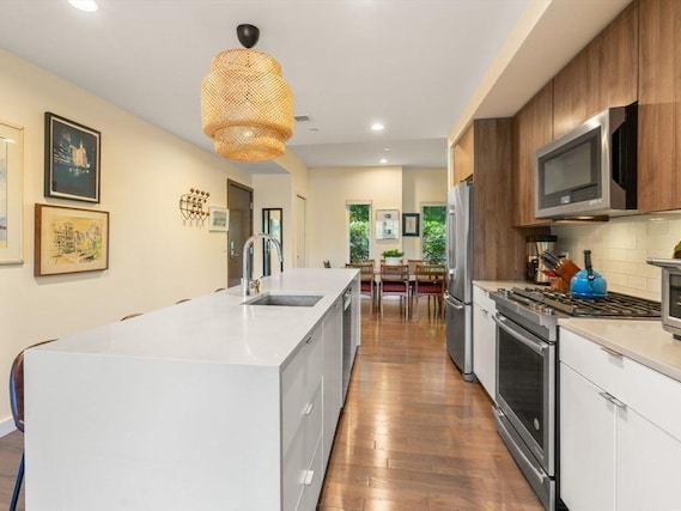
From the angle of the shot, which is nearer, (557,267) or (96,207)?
(557,267)

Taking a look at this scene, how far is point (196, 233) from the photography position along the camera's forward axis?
469 cm

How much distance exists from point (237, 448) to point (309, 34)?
2249mm

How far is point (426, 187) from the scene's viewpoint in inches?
302

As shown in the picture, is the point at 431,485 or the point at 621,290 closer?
the point at 431,485

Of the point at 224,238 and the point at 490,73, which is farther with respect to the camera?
the point at 224,238

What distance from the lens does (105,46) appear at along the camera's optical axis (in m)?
2.30

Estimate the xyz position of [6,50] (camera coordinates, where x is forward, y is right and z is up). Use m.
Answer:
(2.31, -2.13, 1.31)

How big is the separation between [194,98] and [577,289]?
10.5 ft

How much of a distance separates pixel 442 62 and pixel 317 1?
1125 mm

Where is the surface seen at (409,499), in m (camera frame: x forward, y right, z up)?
(1.75, 0.32, -1.13)

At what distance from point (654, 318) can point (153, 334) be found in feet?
6.47

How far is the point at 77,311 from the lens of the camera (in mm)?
2885

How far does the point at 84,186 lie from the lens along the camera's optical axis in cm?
291

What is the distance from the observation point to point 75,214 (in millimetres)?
2843

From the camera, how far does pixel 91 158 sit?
118 inches

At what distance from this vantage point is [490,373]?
274 centimetres

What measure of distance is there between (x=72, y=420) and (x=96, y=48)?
2.34 meters

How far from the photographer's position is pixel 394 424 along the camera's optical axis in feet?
8.10

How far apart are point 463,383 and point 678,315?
2.12 metres

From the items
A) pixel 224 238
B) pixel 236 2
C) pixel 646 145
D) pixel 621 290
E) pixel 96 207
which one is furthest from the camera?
pixel 224 238

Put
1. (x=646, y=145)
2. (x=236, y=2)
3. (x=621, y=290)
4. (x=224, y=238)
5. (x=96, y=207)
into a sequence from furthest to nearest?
1. (x=224, y=238)
2. (x=96, y=207)
3. (x=621, y=290)
4. (x=236, y=2)
5. (x=646, y=145)

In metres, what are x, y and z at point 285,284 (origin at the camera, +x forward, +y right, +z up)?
(2.75, -0.41, -0.21)
